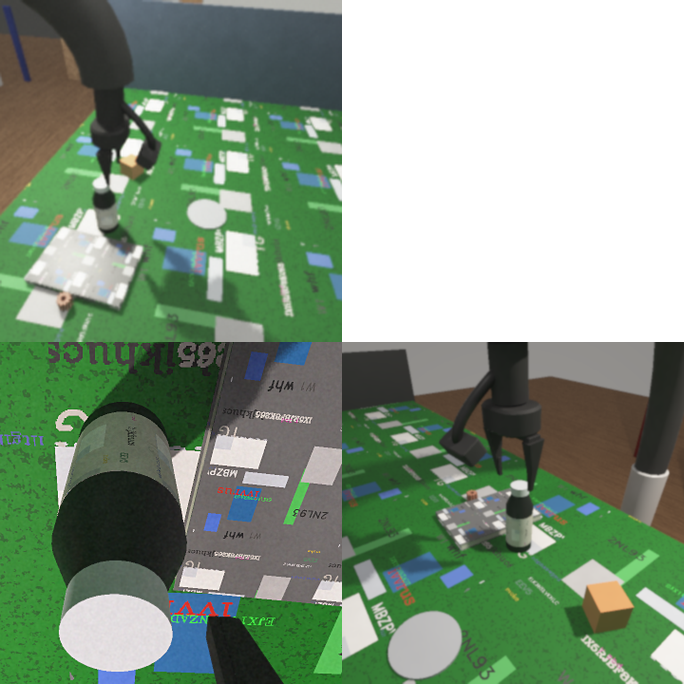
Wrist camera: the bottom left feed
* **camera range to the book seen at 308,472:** 21 centimetres
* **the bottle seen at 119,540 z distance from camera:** 12 centimetres
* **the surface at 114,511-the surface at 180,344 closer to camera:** The surface at 114,511
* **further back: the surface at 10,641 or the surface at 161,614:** The surface at 10,641
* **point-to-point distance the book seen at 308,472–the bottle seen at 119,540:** 13 centimetres
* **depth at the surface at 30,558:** 25 centimetres
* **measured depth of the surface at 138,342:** 19 centimetres
